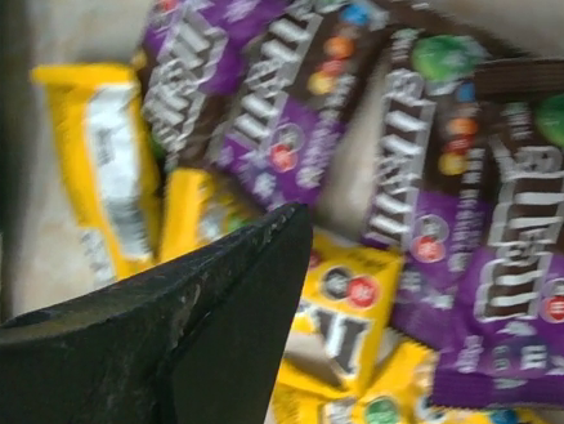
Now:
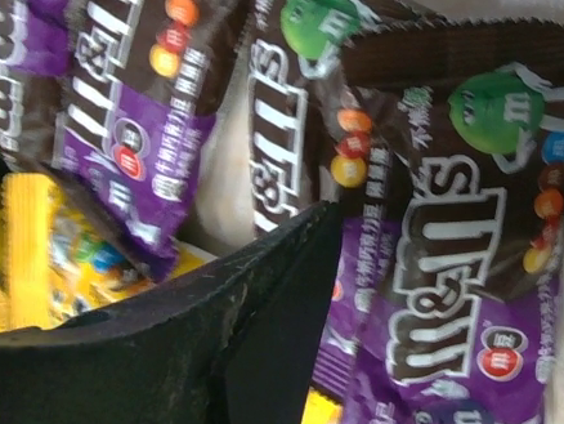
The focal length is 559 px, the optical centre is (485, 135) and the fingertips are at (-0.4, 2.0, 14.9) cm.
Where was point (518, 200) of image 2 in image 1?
out of view
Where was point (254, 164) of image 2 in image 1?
[381, 159]
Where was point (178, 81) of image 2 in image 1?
[329, 98]
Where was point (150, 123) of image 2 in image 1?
[304, 128]
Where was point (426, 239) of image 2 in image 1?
[518, 204]
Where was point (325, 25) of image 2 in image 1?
[448, 59]
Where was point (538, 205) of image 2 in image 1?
out of view
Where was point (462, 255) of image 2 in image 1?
[541, 219]
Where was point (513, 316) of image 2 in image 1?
out of view
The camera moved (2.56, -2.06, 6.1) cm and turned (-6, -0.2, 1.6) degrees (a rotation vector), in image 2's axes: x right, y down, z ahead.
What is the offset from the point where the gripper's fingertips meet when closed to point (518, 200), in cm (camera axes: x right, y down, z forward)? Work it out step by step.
Same point in image 1: out of view, so can't triangulate
Depth by eye ~ 13.1 cm
Right of the camera = (x - centre x) * depth / focal length = (518 - 485) * 13.1 / 559 = 0.8 cm
Down from the camera = (y - centre y) * depth / focal length = (200 - 135) * 13.1 / 559 = 1.5 cm
From the fingertips = (right, down, depth) - fingertips = (0.8, 1.5, 13.1) - (-0.4, 2.0, 14.9) = (1.2, -0.5, -1.8) cm
Between the fingers? maybe
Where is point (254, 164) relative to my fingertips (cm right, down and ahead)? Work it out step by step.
Same point in image 1: (381, 159)
Lens distortion: small
Corrected for the turn = (381, 159) rotated by (6, 0.2, -1.6) degrees = (383, 103)
Shift in x = 383 - 254 = 129 px
Pixels from centre = 383 - 485 = -102 px
Depth = (focal length * move right - pixels from centre * move ahead) / shift = (559 * 2.56 - (-102) * 6.1) / 129 = (1431.04 - (-622.2)) / 129 = 2053.24 / 129 = 15.9 cm
Right of the camera = (x - centre x) * depth / focal length = (254 - 485) * 15.9 / 559 = -6.6 cm
Down from the camera = (y - centre y) * depth / focal length = (164 - 135) * 15.9 / 559 = 0.8 cm
From the fingertips = (right, down, depth) - fingertips = (-6.6, 0.8, 15.9) - (-0.4, 2.0, 14.9) = (-6.2, -1.2, 1.0) cm
Between the fingers? no
